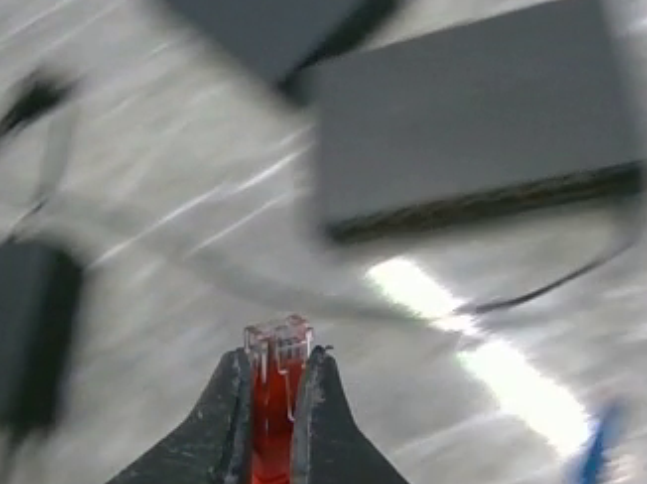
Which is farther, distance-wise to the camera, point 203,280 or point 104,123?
point 104,123

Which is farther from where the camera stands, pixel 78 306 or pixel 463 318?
pixel 78 306

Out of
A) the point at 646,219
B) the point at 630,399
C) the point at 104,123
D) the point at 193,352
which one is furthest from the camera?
the point at 104,123

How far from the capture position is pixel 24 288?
0.409 m

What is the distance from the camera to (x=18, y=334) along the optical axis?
1.305 feet

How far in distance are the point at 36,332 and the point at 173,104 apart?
0.167 m

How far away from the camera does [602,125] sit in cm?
34.1

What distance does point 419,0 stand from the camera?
449 millimetres

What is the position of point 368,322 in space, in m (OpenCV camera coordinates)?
(0.021, 0.038, 0.368)

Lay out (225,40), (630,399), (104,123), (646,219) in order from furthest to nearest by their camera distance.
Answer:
(104,123) > (225,40) > (646,219) > (630,399)

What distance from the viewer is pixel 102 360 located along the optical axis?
415 mm

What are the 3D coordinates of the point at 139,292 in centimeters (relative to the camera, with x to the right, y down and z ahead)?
(-10.1, 2.8, 42.6)

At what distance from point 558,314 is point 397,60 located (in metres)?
0.153

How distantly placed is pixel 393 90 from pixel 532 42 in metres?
0.069

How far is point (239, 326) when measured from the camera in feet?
1.289

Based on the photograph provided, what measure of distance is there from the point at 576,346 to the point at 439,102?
0.132 meters

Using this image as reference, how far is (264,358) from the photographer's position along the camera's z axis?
13.4 centimetres

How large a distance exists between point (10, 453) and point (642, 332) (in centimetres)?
32.0

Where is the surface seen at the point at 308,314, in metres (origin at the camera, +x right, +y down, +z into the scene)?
(-0.008, 0.036, 0.382)

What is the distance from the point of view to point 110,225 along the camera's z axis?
18.05 inches

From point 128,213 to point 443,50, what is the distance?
20.1 cm

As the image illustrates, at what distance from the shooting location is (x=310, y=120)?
1.332ft

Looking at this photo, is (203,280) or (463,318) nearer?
(463,318)
